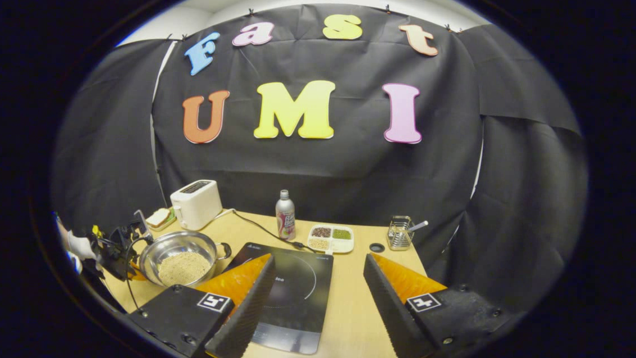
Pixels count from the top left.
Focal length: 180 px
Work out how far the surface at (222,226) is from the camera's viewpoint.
658 millimetres
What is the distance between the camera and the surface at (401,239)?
522 millimetres
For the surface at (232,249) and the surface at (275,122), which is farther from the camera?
the surface at (275,122)
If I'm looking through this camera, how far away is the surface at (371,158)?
730 millimetres
